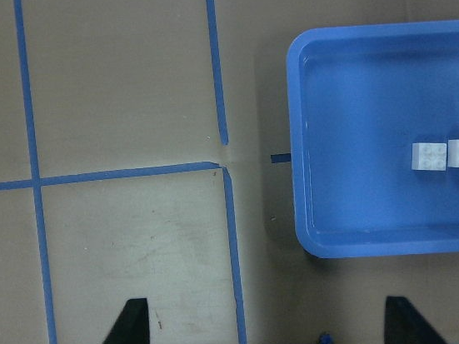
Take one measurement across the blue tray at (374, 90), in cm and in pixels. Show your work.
Real size: about 26.3 cm
Opposite edges: (394, 24), (405, 253)
Apparent size = sqrt((405 - 394)^2 + (253 - 24)^2) = 229 px
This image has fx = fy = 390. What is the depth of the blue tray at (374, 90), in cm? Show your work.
Distance from the camera = focal length * real size / apparent size = 390 * 26.3 / 229 = 44.8 cm
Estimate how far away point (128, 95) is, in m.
0.48
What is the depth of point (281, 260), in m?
0.48
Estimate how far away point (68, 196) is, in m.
0.49
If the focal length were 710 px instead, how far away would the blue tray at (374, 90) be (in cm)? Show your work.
Distance from the camera = focal length * real size / apparent size = 710 * 26.3 / 229 = 81.5 cm
